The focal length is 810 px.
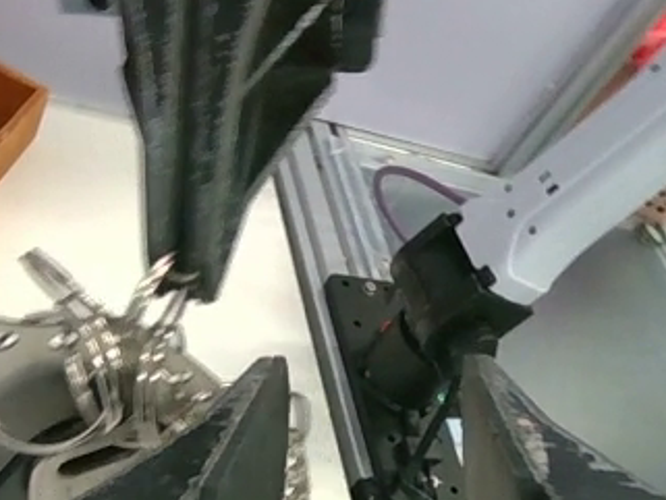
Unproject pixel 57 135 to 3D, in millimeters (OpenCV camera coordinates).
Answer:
(-209, -86, 630)

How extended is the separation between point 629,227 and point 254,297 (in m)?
0.567

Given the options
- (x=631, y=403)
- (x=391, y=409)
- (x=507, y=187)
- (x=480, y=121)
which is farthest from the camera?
(x=480, y=121)

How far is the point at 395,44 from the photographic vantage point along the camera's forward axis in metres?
0.760

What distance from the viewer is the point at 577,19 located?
0.781m

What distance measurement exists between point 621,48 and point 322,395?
18.78 inches

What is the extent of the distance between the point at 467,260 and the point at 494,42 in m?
0.357

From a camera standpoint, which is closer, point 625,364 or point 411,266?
point 411,266

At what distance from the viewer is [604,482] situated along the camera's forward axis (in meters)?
0.084

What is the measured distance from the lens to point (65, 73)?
69.8 cm

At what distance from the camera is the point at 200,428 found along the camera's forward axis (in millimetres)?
106

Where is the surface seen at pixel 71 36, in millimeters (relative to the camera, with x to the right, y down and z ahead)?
(-210, -172, 669)

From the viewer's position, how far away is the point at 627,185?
454 mm

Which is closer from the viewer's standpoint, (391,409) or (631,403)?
(391,409)

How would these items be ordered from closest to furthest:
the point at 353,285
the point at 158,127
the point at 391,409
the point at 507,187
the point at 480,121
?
the point at 158,127
the point at 507,187
the point at 391,409
the point at 353,285
the point at 480,121

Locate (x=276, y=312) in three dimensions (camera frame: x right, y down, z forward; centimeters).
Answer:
(-4.1, 4.7, 61.3)

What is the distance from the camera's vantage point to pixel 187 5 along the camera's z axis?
0.145 m

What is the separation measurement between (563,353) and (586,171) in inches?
12.77

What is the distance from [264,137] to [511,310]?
350 mm

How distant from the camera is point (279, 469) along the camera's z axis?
0.132 m

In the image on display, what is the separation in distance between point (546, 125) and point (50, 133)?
0.501m

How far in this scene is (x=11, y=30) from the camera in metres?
0.659

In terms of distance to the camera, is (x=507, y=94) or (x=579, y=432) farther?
(x=507, y=94)
